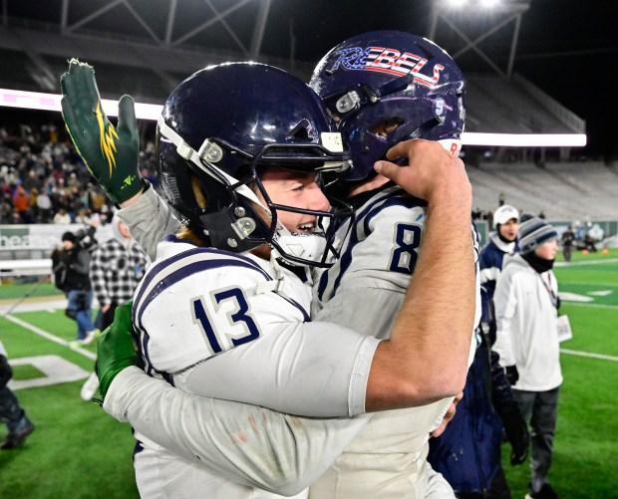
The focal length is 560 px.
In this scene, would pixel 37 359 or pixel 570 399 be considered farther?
pixel 37 359

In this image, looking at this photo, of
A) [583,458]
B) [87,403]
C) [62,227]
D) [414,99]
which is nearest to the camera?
[414,99]

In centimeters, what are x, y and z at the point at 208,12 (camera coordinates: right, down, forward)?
(-493, -1167, 2766)

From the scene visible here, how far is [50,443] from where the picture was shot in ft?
16.9

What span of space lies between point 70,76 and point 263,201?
1.08 metres

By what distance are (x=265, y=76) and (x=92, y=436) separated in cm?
476

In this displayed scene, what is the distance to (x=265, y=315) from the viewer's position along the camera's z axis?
1273mm

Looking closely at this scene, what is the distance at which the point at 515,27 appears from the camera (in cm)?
3225

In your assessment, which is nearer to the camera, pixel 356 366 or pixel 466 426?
pixel 356 366

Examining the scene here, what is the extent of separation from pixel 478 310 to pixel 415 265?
0.50 metres

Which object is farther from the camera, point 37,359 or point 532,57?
point 532,57

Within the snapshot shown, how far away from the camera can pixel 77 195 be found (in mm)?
20062

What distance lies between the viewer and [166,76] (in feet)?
87.8

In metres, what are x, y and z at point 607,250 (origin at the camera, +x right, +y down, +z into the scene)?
(13.78, 0.05, 25.97)

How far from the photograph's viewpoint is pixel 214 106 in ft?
5.12

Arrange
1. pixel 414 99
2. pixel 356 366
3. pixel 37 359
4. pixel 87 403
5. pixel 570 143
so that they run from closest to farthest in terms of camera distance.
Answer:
1. pixel 356 366
2. pixel 414 99
3. pixel 87 403
4. pixel 37 359
5. pixel 570 143

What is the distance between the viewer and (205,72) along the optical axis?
164 centimetres

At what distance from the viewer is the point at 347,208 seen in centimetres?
175

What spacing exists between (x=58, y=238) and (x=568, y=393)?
574 inches

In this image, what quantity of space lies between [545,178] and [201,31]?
74.0 ft

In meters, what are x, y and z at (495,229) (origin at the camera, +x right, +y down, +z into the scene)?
(2.04, -0.22, 6.14)

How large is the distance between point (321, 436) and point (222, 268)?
44cm

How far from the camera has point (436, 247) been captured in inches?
50.0
